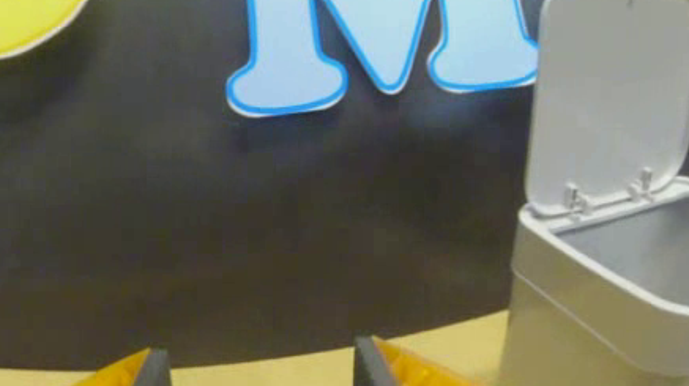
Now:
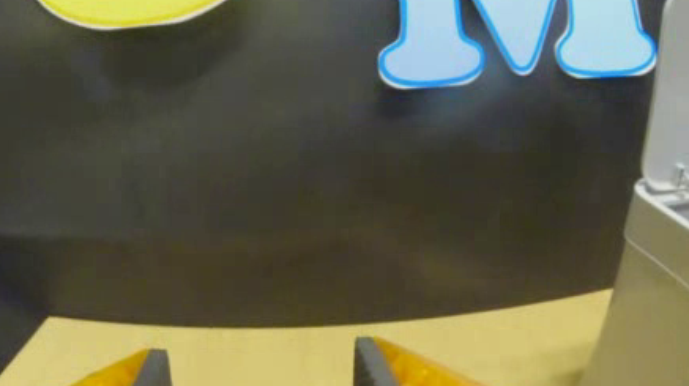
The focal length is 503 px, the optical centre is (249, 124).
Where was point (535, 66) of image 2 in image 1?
[405, 83]
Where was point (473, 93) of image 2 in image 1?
[337, 117]
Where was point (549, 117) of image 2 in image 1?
[423, 137]
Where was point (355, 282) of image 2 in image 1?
[231, 320]
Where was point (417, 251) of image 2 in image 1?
[291, 285]
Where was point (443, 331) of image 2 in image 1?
[334, 365]
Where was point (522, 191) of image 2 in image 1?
[402, 215]
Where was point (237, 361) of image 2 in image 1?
out of view
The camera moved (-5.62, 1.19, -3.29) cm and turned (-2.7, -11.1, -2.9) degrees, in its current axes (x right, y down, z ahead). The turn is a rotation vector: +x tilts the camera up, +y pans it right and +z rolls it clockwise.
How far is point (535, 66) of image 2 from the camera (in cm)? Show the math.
In image 1: (405, 83)
Lens distortion: too large to triangulate
Depth by eye ≈ 47.3 cm
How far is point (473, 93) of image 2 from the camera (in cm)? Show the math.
In image 1: (337, 117)
Lens distortion: too large to triangulate
Depth by eye ≈ 48.8 cm
